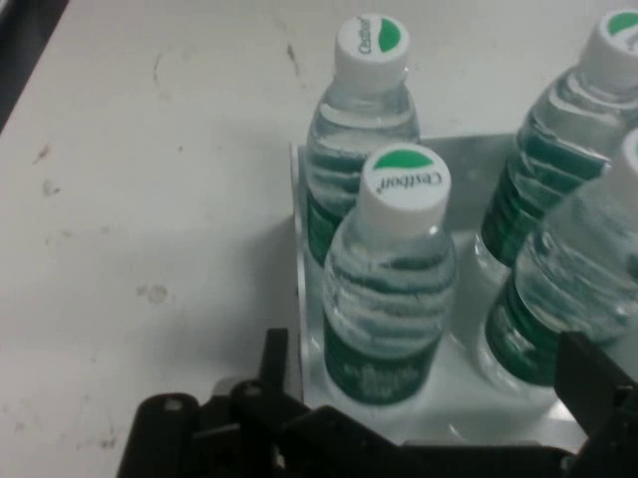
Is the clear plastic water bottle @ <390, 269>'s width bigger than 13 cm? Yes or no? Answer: no
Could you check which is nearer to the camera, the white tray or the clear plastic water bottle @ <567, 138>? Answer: the clear plastic water bottle
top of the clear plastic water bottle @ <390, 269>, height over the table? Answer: about 19.3 cm
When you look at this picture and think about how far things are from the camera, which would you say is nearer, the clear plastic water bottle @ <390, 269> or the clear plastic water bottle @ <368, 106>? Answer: the clear plastic water bottle @ <390, 269>
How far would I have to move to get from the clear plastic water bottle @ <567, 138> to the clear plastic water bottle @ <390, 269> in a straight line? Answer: about 12.9 cm
